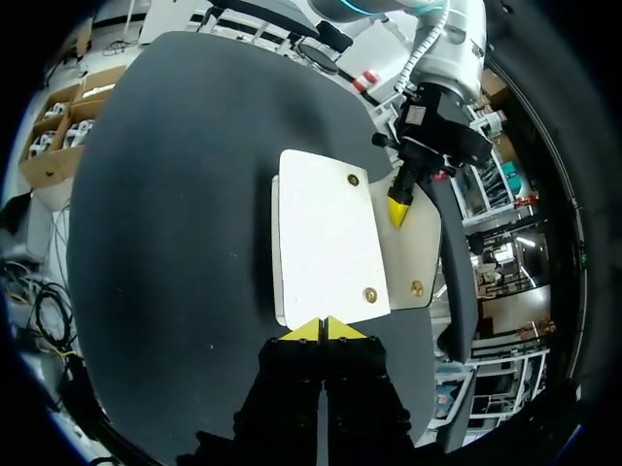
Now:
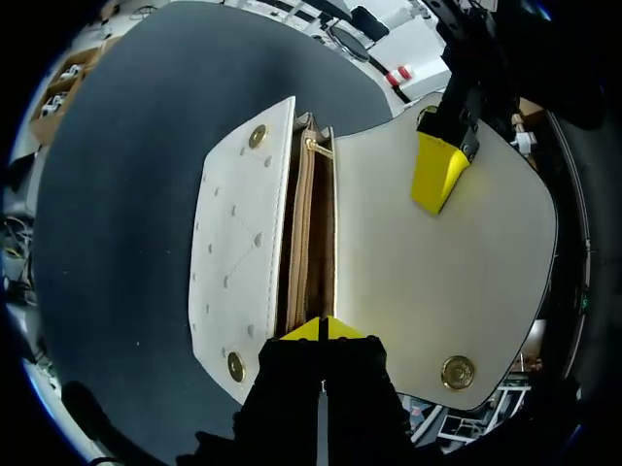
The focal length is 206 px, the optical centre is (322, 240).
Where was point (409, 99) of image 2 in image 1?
[378, 102]
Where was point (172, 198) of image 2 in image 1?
[226, 210]
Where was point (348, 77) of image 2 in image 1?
[332, 95]
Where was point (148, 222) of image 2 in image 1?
[208, 233]
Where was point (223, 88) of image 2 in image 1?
[243, 116]
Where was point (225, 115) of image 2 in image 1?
[252, 139]
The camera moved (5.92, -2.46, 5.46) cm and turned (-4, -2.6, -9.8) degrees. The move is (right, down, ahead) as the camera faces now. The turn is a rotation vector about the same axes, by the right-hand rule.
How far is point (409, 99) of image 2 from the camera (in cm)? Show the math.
Match in image 1: (378, 102)
Lens distortion: too large to triangulate
Estimated depth ~ 264.9 cm
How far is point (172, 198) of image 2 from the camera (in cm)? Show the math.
Match in image 1: (226, 210)
Lens distortion: too large to triangulate
Estimated depth ~ 16.3 cm
